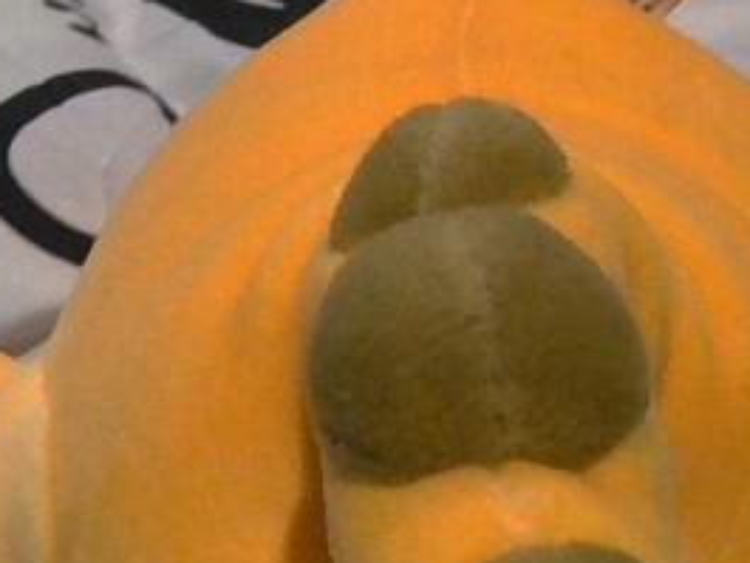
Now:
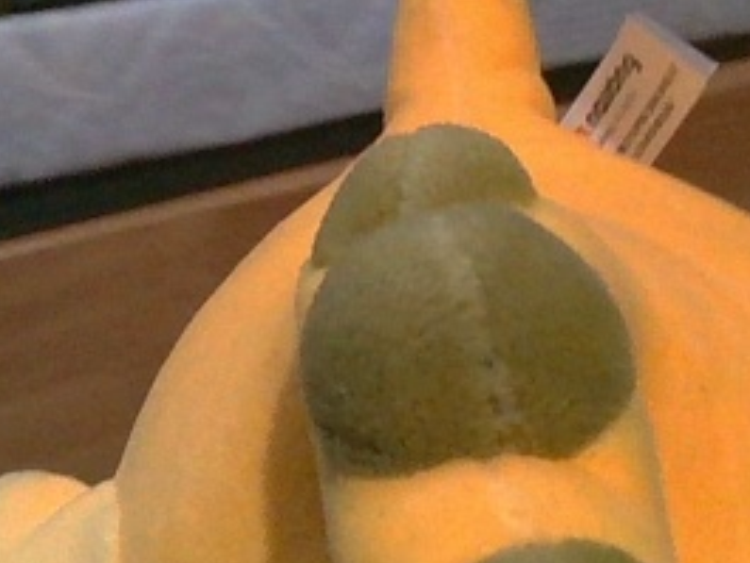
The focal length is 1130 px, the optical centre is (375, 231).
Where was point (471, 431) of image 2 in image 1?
moved
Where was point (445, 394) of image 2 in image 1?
moved
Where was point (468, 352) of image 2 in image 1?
moved
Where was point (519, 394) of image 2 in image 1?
moved
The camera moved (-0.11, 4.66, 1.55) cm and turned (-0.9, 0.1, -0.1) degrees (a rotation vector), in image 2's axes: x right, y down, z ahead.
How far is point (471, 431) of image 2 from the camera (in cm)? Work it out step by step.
Match in image 1: it moved, so can't triangulate
Depth by eye ≈ 6.8 cm
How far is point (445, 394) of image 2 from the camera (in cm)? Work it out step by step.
Match in image 1: it moved, so can't triangulate
Depth by eye ≈ 6.8 cm
